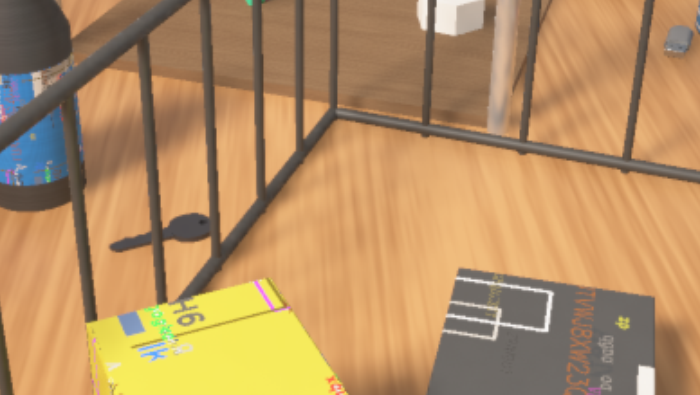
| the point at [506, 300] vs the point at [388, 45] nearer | point at [506, 300] |
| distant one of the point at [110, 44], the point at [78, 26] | point at [78, 26] |
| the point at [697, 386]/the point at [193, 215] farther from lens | point at [193, 215] |
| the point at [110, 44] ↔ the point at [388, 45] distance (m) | 0.339 |
